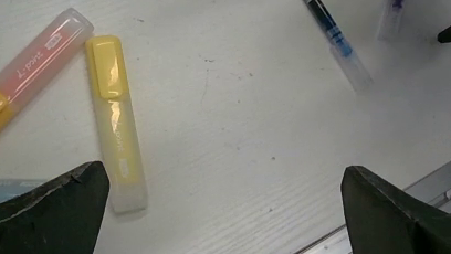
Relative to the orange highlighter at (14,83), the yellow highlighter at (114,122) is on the right in the image.
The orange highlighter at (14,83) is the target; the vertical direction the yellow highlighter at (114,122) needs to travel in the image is up.
